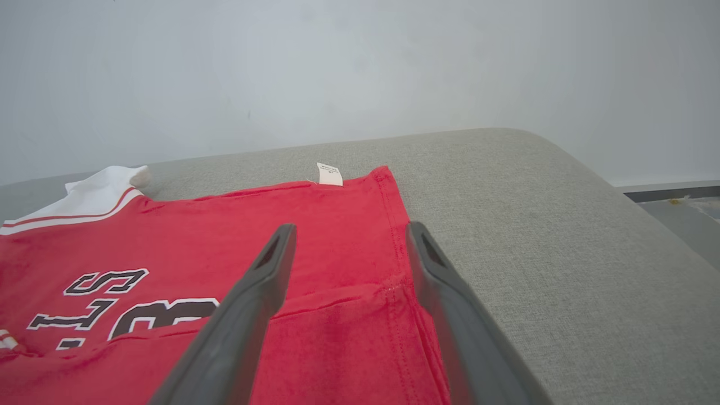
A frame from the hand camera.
### Judge whether pixel (108, 88) lies more than 20 cm away from the camera. True or false?
True.

### Next: pixel (491, 178) or pixel (277, 28), which is closer to the camera?
The closer one is pixel (491, 178).

### Answer this for the image: pixel (139, 100) closer to the camera than pixel (325, 255)? True or false?
False.

### Compared with pixel (279, 345), is pixel (409, 57) farther from the camera? True or false?
True.

